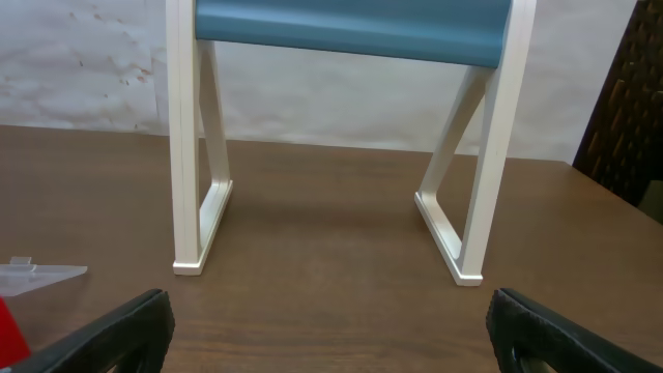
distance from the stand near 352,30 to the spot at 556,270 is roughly 13.8 in
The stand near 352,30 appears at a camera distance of 10.8 in.
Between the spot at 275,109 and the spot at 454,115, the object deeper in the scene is the spot at 275,109.
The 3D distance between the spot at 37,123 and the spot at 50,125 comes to 0.8 in.
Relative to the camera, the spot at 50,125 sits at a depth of 23.2 in.
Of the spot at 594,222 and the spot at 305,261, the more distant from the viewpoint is the spot at 594,222.
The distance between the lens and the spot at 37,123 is 23.0 in.
